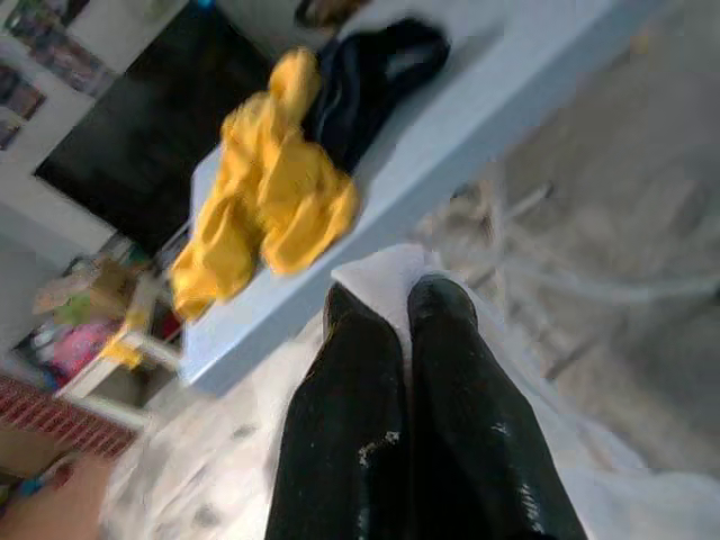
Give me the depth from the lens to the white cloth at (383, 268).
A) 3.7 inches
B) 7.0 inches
A
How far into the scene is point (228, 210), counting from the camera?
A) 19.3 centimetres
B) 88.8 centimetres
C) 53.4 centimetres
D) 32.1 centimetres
C
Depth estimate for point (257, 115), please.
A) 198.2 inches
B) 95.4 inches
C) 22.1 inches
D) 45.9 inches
C
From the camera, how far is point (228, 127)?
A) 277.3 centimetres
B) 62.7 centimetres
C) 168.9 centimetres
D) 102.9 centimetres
B
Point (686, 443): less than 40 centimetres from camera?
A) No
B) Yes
A
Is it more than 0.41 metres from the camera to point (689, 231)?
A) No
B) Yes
B
